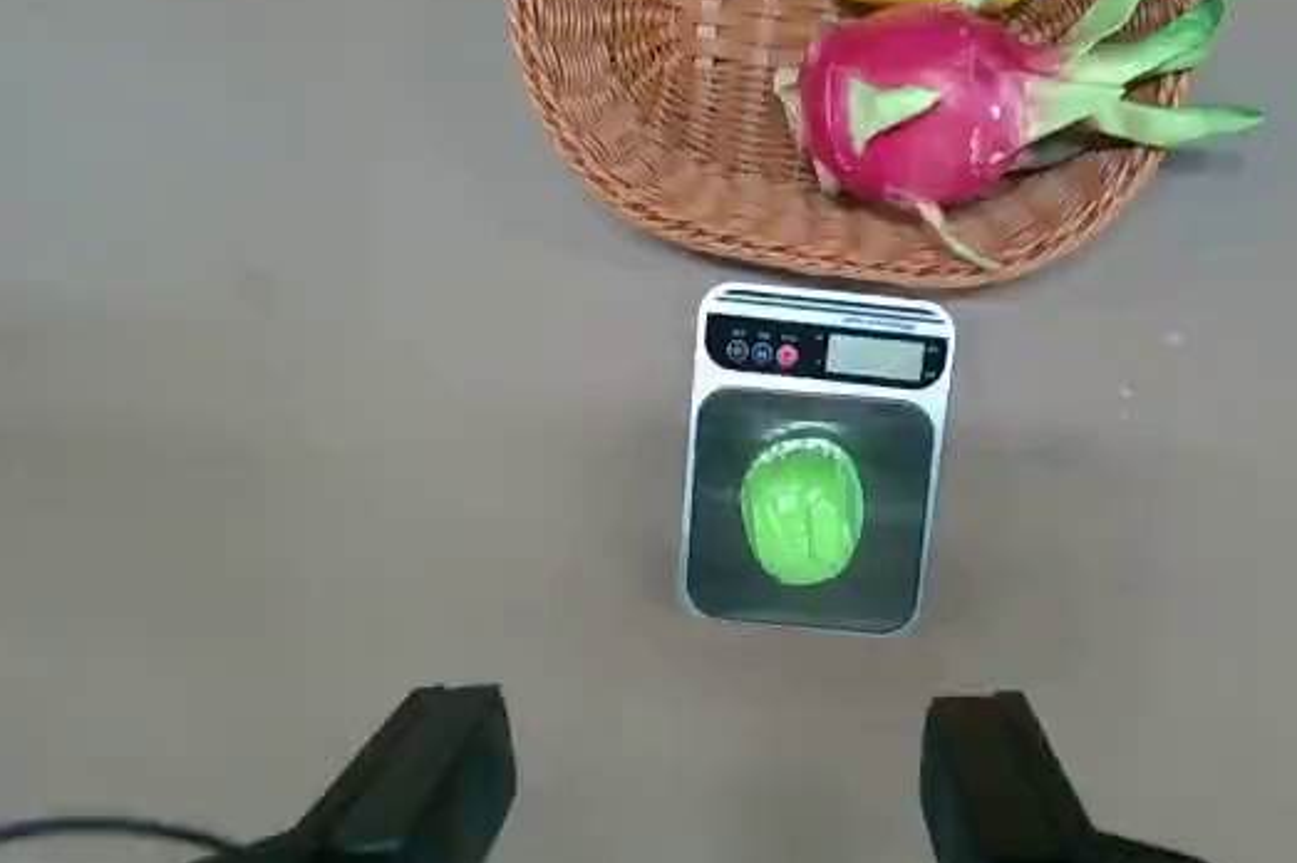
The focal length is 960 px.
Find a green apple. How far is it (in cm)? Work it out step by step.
Position in the image: (804, 507)
Endpoints: (742, 520), (863, 505)
Span in pixels = √((863 − 742)² + (520 − 505)²) = 122 px
Physical span ≈ 6.5 cm
Depth = focal length × physical span ÷ span in pixels = 960 × 6.5 ÷ 122 = 51.1 cm
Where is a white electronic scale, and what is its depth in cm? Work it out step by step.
Position in the image: (896, 512)
Endpoints: (799, 625), (830, 291)
Span in pixels = √((830 − 799)² + (625 − 291)²) = 335 px
Physical span ≈ 20.1 cm
Depth = focal length × physical span ÷ span in pixels = 960 × 20.1 ÷ 335 = 57.6 cm
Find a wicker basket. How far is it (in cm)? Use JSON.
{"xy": [660, 28], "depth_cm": 53.7}
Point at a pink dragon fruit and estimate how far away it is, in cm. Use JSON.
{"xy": [943, 102], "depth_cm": 42.8}
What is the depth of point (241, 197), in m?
0.574
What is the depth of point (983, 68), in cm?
43.0
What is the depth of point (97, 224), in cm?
58.1
